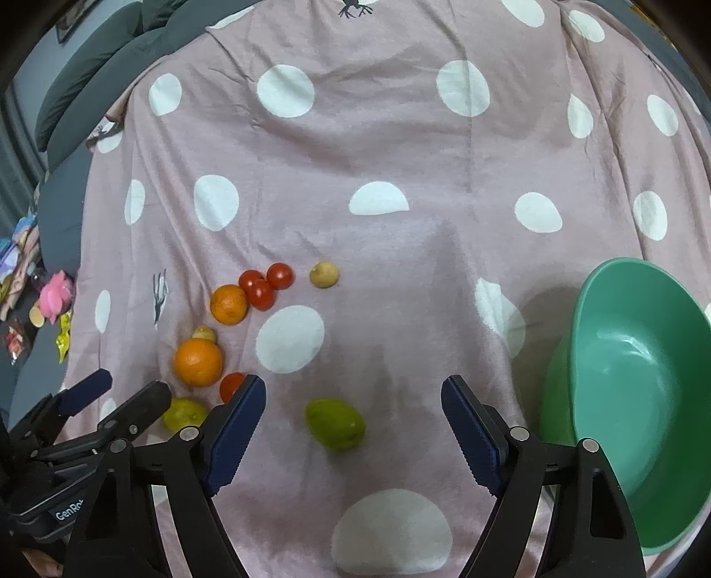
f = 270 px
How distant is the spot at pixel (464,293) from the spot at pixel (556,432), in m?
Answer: 0.122
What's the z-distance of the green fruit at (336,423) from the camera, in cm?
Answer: 16.1
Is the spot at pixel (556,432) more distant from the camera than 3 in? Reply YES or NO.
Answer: YES.
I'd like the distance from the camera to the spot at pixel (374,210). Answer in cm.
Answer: 29.2
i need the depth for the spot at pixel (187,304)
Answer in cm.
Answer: 24.5
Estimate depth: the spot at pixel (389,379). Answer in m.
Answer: 0.197
